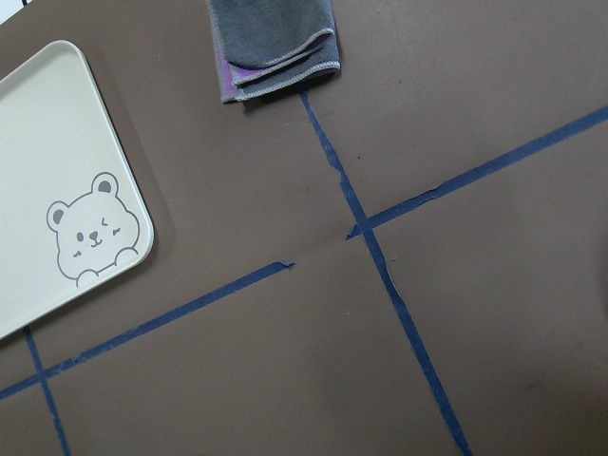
How much distance separates the camera from pixel (424, 161)? Round it. Tell me briefly.
0.37m.
What is the distance between the camera and pixel (91, 198)? Round it. Tell me briefly.
I'd estimate 0.47m.
What is the distance between pixel (91, 198) and pixel (285, 117), measured point to point? Round it. Tell me briefly.
Looks like 0.23m.
How far is pixel (424, 161) away from pixel (78, 416)? Round it. Tell me briefly.
Straight line: 0.44m.
Is pixel (285, 117) less than 0.3m out from the lens? Answer yes or no.
No
